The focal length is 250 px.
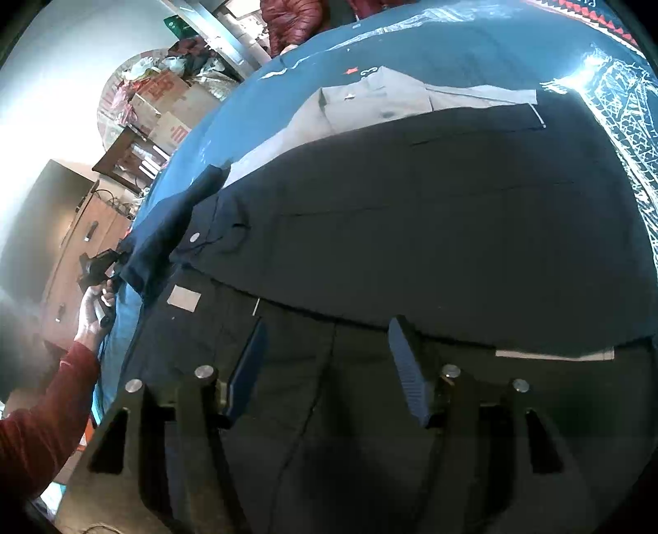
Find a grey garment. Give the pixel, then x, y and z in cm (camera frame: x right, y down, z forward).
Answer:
(370, 103), at (5.3, -18.2, 24.7)

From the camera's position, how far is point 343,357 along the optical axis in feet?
0.450

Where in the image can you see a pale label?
(184, 299)

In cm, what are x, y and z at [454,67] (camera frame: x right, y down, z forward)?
(16.0, -23.9, 21.2)

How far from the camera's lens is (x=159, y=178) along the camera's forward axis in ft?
2.036

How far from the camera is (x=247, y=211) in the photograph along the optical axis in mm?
253

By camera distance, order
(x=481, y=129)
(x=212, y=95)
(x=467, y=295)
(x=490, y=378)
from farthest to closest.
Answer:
(x=212, y=95) → (x=481, y=129) → (x=467, y=295) → (x=490, y=378)

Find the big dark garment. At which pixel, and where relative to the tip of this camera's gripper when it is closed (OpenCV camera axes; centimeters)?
(411, 214), offset (5.5, -6.7, 2.5)

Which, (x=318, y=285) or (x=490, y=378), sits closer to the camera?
(x=490, y=378)

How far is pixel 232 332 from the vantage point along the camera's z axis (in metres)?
0.190

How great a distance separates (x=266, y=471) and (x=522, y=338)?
0.558 feet

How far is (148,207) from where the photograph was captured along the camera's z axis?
561mm

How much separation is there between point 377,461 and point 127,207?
1.812 meters

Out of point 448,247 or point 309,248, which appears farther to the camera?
point 309,248

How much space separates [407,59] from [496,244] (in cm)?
32.1

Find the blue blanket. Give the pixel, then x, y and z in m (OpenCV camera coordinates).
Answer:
(263,103), at (-0.133, -0.346, 0.464)

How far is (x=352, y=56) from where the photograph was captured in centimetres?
37.2

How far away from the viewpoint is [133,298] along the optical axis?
343mm

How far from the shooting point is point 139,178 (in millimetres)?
1339

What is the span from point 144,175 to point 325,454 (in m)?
1.874

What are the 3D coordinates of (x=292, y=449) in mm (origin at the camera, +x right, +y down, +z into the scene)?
(-19, 114, 122)

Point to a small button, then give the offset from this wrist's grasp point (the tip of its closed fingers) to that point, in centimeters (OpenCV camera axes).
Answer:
(194, 236), offset (-17.0, -6.8, 16.9)
